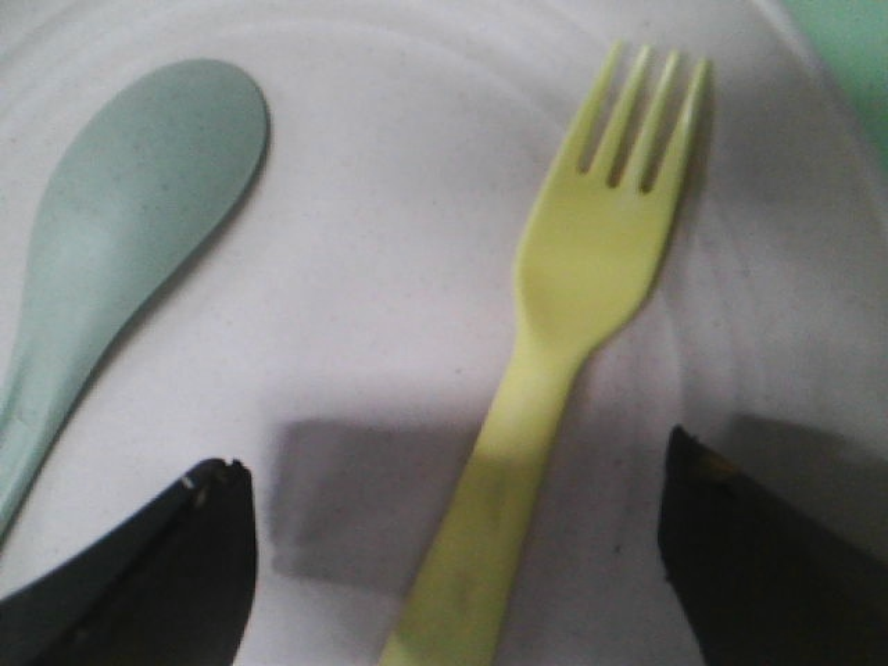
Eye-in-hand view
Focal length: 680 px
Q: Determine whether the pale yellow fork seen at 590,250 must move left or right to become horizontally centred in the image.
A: left
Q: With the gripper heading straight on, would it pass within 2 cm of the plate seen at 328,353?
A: no
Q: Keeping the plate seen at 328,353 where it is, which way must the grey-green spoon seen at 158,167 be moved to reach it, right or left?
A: right
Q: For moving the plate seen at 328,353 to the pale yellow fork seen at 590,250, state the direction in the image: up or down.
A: up
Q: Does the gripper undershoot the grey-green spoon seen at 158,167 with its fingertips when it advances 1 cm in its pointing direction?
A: yes
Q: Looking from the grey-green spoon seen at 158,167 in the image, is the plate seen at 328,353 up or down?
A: down
